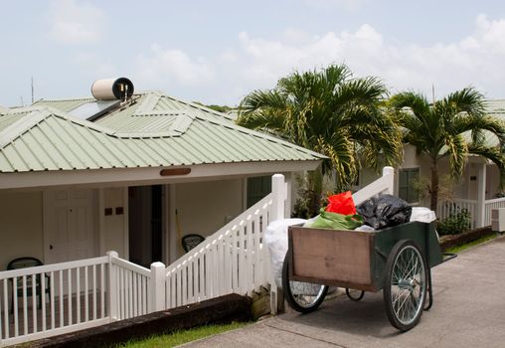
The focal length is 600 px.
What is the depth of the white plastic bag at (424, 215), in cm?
693.4
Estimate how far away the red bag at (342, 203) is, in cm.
643.0
